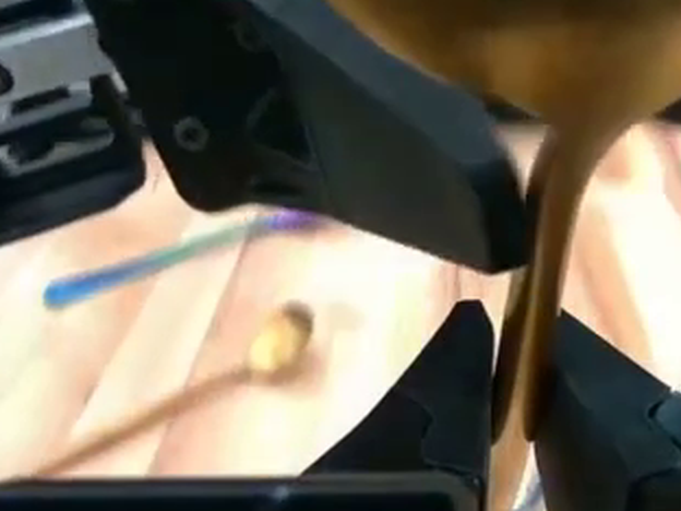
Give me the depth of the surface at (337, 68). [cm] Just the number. 9.0
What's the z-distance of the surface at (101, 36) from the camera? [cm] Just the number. 11.5
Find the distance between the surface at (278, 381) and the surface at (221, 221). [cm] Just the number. 16.5
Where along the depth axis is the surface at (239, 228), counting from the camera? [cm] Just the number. 48.6
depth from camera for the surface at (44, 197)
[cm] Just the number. 15.5
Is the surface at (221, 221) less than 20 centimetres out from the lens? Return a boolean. False
